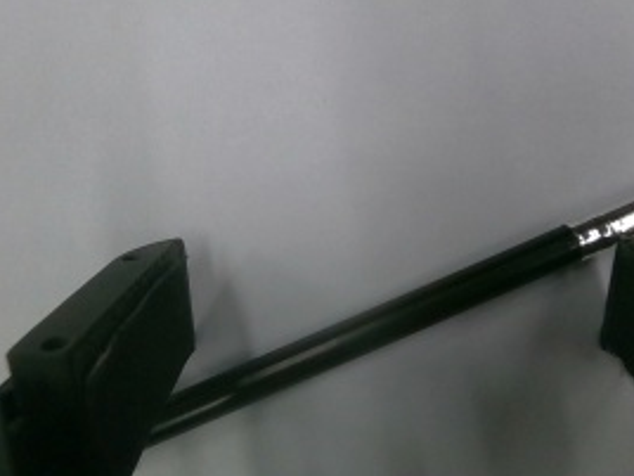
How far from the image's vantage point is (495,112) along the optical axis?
0.102 m

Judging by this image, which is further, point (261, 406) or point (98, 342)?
point (261, 406)

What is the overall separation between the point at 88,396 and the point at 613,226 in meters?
0.094

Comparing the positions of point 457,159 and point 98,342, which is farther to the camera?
point 457,159

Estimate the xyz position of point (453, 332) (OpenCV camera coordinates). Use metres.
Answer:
(0.027, 0.019, 0.100)

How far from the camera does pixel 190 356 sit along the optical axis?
10.3 cm

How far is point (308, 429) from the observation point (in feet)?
0.328

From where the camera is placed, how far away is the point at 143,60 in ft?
0.354

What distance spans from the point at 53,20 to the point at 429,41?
0.079 metres

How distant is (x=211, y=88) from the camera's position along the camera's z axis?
10.6 cm

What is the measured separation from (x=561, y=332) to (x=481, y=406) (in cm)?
2.1

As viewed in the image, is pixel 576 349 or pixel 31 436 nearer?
pixel 31 436

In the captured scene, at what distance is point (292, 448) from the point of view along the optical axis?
0.100 metres

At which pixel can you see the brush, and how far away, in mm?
(507, 273), 97 mm

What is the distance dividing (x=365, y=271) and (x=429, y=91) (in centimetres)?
3.9

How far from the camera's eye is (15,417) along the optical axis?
6.3cm

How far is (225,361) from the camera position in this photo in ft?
0.334

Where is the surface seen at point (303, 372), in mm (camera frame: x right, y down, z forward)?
(-2, 26, 98)
